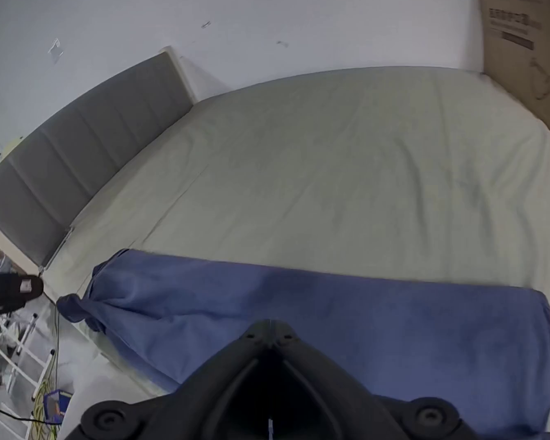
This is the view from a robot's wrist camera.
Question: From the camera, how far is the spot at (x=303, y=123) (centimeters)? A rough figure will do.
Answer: About 54 cm

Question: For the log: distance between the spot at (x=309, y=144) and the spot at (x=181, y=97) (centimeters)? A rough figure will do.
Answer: About 98 cm

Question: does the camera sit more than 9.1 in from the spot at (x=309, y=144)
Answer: Yes

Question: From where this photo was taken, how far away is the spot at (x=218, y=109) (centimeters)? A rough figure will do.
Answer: About 88 cm

